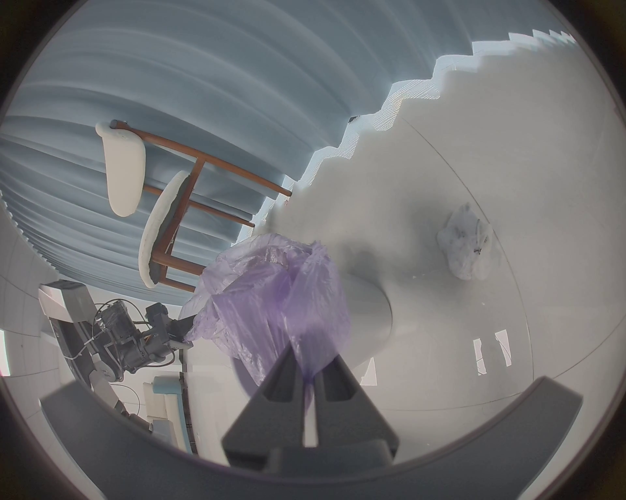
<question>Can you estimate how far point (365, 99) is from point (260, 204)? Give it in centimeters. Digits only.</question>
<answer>67.7</answer>
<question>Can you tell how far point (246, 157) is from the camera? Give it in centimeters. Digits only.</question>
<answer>61.3</answer>
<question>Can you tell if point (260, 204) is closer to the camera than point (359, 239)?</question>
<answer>No</answer>
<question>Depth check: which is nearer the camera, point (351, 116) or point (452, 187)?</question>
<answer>point (452, 187)</answer>
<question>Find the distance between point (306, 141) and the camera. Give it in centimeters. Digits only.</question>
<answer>56.3</answer>
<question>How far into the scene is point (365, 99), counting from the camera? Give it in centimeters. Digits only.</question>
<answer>38.0</answer>
